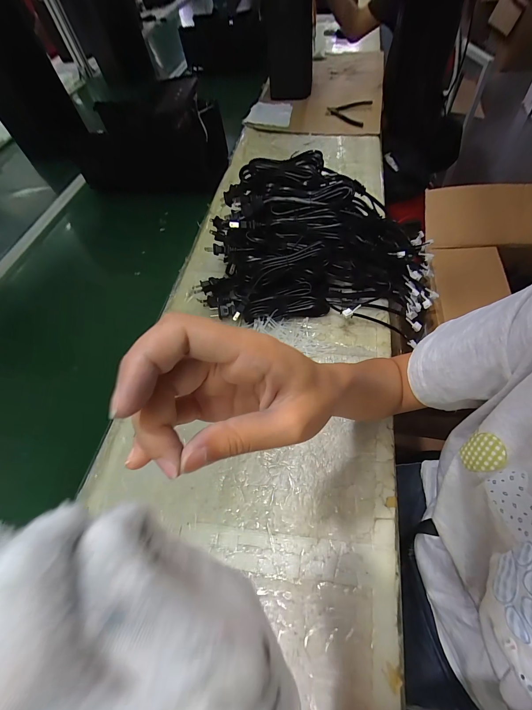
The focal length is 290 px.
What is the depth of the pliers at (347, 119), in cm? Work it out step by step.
Opposite edges: (327, 110), (372, 102)
True size parallel to the image plane: about 14.9 cm
Size in the image = sqrt((372 - 327)^2 + (110 - 102)^2) = 46 px
Depth = focal length * true size / size in the image = 290 * 14.9 / 46 = 93.9 cm
